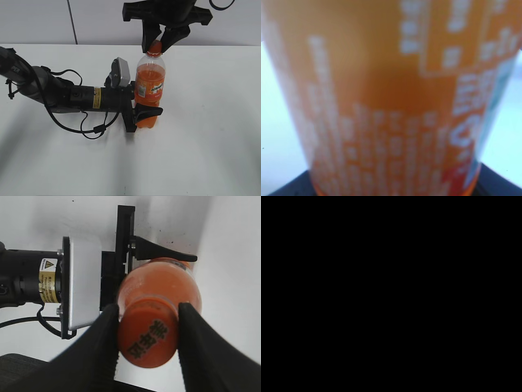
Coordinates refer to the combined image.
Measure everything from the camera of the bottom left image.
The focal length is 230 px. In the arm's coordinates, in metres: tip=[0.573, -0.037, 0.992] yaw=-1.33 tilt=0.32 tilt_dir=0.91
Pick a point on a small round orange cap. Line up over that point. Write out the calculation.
Small round orange cap: at (148, 339)
Going straight down, the gripper lands at: (149, 320)
Error right in the picture ≈ 0.003 m
Error up in the picture ≈ -0.002 m
Picture right, in the arm's axes = (cos(yaw), sin(yaw)) = (cos(-1.33), sin(-1.33)) = (0.238, -0.971)
Picture up, in the arm's axes = (-sin(yaw), cos(yaw)) = (0.971, 0.238)
Move = error right × picture right + error up × picture up = 0.003 × (0.238, -0.971) + (-0.002) × (0.971, 0.238) = (-0.001, -0.003) m
Target = tip + move = (0.573, -0.037) + (-0.001, -0.003) = (0.572, -0.040) m
Length of the move = √((-0.001)² + (-0.003)²) = 0.003 m
Lined up before the move (within 0.02 m)? 0.003 < 0.02, so yes
